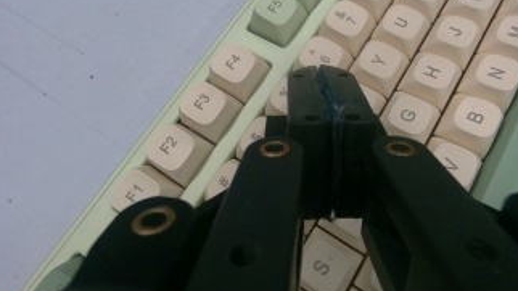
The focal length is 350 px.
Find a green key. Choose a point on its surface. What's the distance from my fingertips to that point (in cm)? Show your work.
Where the fingertips would meet: at (315, 104), depth ≈ 10.8 cm
Green key: at (279, 16), depth ≈ 13.6 cm
Ahead = object depth − fingertip depth = 13.6 − 10.8 = 2.8 cm
Right of the fingertips ≈ -1.3 cm
Down from the fingertips ≈ -3.5 cm
Total distance = √(ahead² + right² + down²) = √(2.8² + (-1.3)² + (-3.5)²) = 4.7 cm
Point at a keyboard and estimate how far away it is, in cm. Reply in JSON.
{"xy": [475, 18], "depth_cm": 13.0}
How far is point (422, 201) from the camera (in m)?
0.062
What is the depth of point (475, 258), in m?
0.051
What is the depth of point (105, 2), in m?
0.213
